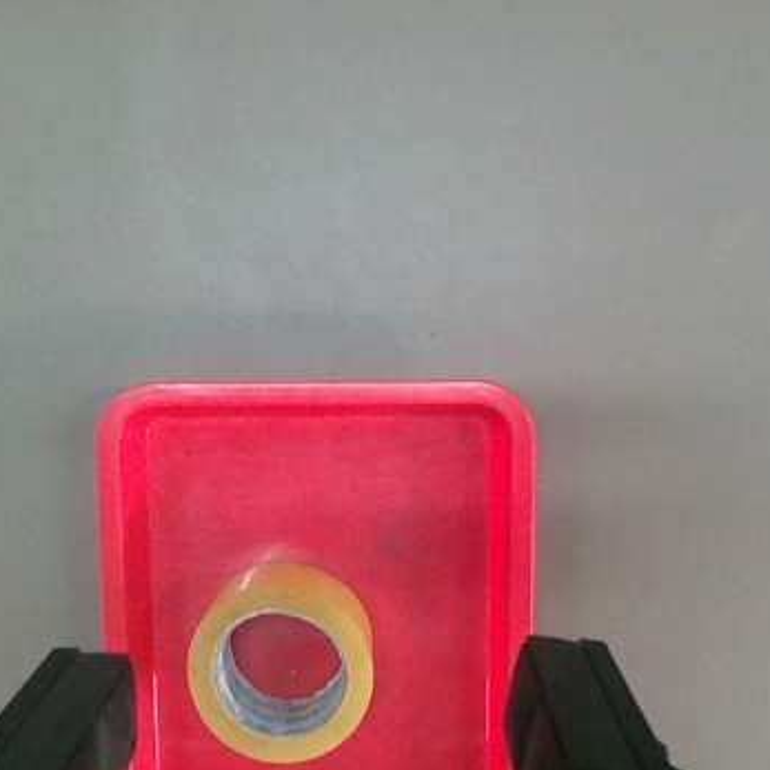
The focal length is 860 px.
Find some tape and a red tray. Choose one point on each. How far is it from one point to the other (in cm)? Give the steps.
Tape: pixel (271, 728), depth ≈ 52.4 cm
Red tray: pixel (393, 487), depth ≈ 55.0 cm
Gap in the image plane ≈ 16.3 cm
Depth gap = 55.0 - 52.4 = 2.6 cm
Total distance = √(gap in the image plane² + depth gap²) = √(16.3² + 2.6²) = 16.5 cm
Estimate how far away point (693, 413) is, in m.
0.549
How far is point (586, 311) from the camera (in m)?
0.542
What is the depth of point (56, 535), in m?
0.554
